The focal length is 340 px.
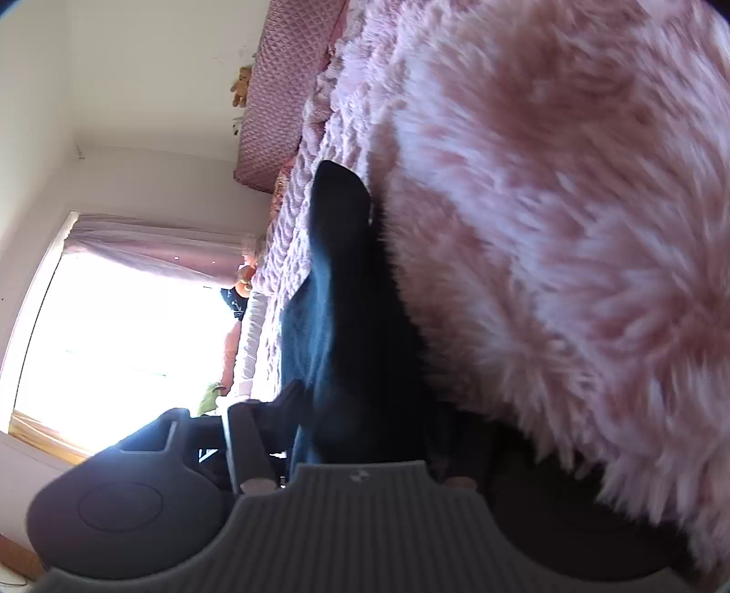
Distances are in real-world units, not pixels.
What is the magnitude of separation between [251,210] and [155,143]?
112.9 cm

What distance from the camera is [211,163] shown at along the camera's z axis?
2414 millimetres

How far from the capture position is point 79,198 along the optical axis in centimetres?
189.0

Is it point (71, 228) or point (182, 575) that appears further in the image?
point (71, 228)

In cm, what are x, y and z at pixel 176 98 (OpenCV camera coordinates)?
(-136.5, -154.6, 191.2)

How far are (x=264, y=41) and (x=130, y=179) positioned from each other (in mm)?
1494

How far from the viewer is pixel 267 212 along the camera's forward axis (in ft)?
7.723

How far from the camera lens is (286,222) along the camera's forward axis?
1.186 m

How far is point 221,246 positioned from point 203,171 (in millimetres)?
820

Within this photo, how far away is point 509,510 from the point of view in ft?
0.157

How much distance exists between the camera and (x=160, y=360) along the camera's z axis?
7.582 ft

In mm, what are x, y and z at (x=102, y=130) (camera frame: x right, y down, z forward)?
(-2174, -1487, 1970)

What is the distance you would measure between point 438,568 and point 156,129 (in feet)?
9.901

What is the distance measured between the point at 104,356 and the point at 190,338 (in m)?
0.764

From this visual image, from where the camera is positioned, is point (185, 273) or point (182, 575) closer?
point (182, 575)

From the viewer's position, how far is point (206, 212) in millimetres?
2190

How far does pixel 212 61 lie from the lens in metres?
1.714

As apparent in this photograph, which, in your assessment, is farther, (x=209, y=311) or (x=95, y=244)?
(x=209, y=311)

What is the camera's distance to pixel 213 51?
1652 millimetres

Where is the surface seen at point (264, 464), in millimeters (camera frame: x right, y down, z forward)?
(-20, 32, 64)

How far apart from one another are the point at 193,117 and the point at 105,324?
1.761 m
